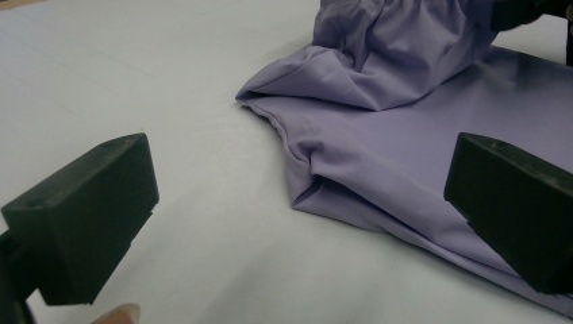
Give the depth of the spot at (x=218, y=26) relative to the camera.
Roughly 305 millimetres.
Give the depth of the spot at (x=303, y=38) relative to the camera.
Roughly 292 millimetres.
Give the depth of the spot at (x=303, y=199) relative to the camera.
Roughly 149 millimetres.
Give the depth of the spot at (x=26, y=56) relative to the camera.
Roughly 239 millimetres.
